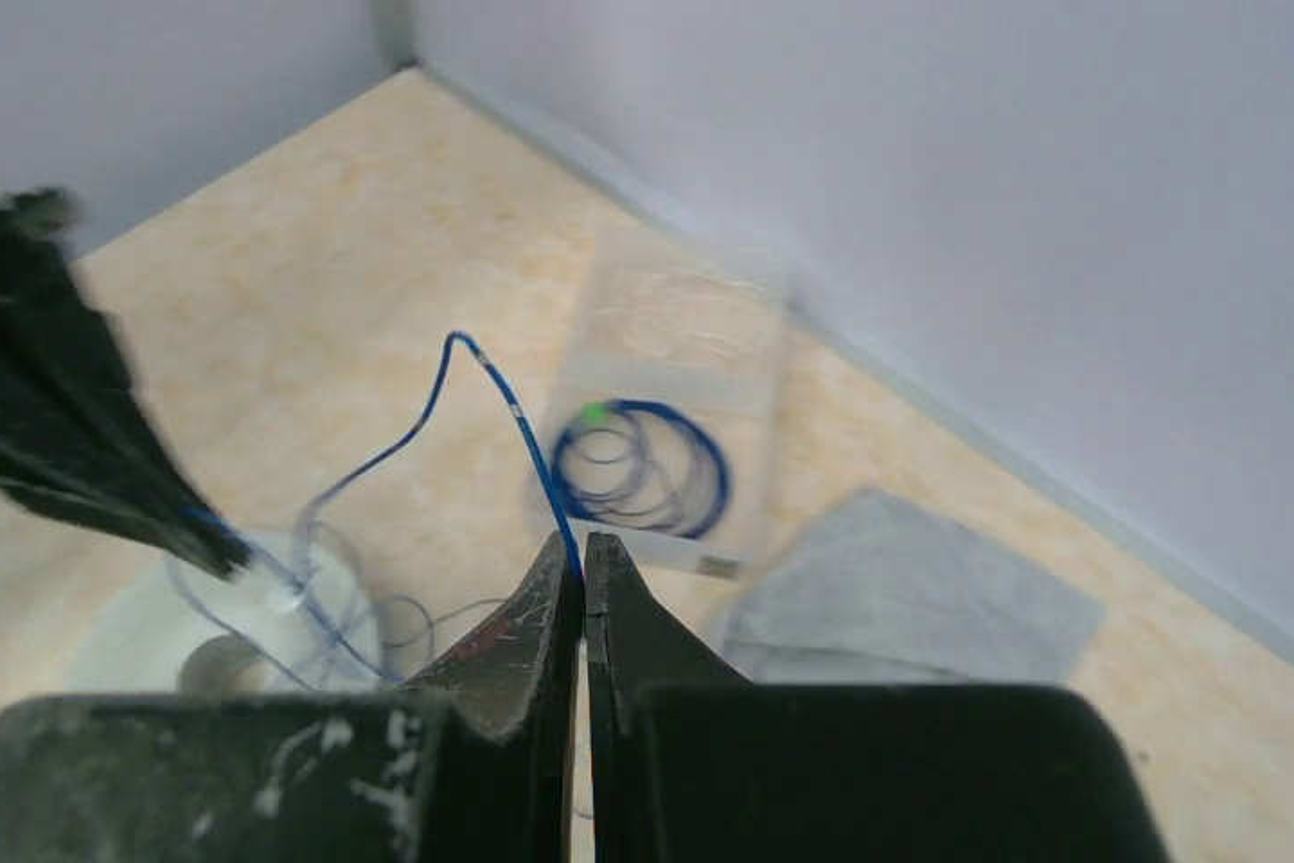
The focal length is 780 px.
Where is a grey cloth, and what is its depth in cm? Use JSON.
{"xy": [897, 601], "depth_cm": 53.0}
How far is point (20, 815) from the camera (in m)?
0.030
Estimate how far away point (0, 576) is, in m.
0.588
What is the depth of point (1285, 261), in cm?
42.7
